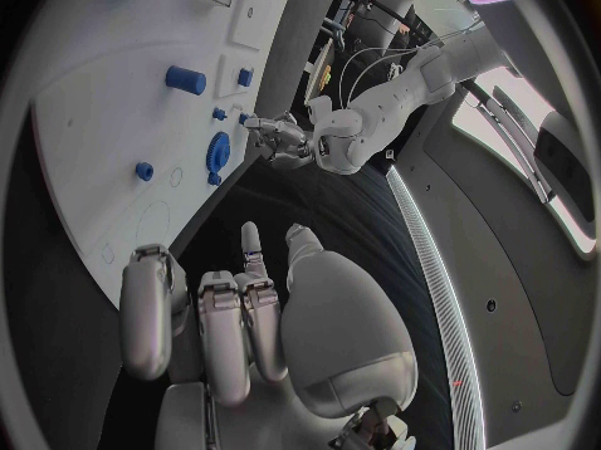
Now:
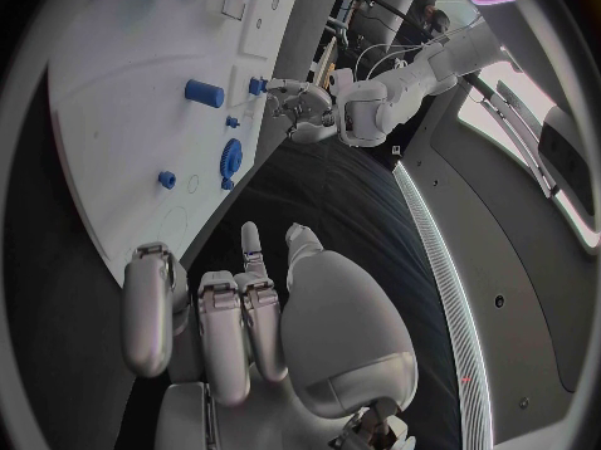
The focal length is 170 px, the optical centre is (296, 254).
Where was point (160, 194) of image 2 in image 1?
[137, 186]
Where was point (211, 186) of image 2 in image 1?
[197, 180]
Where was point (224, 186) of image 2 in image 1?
[210, 181]
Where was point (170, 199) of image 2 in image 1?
[150, 192]
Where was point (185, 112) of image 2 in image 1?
[166, 100]
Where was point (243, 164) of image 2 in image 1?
[231, 159]
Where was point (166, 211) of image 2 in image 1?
[146, 205]
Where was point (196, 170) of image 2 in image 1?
[179, 163]
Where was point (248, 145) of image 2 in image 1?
[237, 140]
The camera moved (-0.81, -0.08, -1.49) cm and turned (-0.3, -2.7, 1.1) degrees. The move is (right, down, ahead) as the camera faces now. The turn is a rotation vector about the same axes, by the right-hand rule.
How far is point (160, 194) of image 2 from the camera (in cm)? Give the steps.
In image 1: (137, 186)
Lens distortion: too large to triangulate
Depth by eye ≈ 14.3 cm
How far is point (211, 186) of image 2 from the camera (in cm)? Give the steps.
In image 1: (197, 180)
Lens distortion: too large to triangulate
Depth by eye ≈ 27.1 cm
